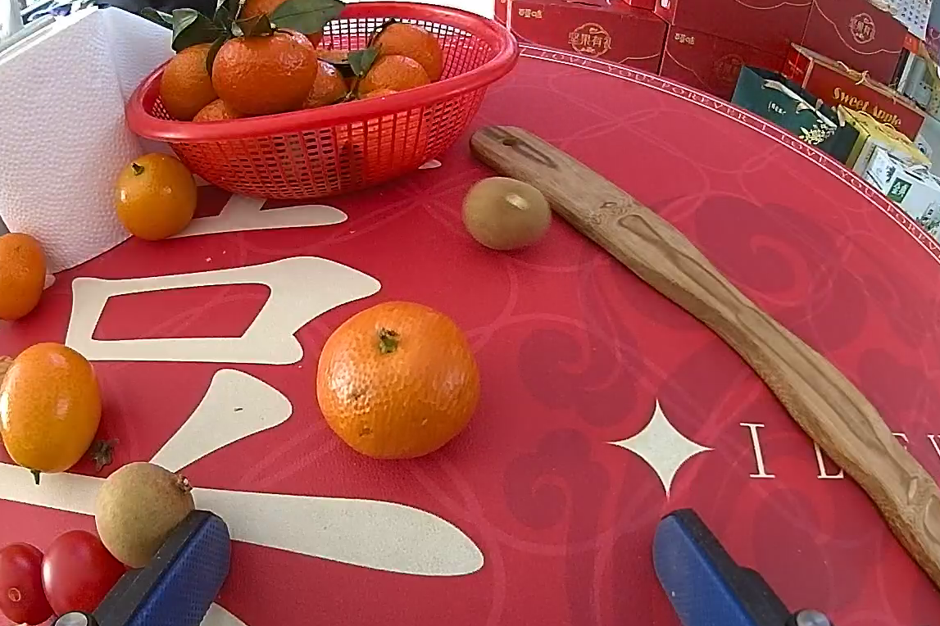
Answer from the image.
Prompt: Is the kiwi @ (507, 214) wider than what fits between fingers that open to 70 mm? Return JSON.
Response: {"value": false}

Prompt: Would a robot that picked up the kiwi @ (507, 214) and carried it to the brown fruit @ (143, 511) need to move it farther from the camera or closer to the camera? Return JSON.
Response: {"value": "closer"}

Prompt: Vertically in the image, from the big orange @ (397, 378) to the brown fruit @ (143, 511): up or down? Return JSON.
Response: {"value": "down"}

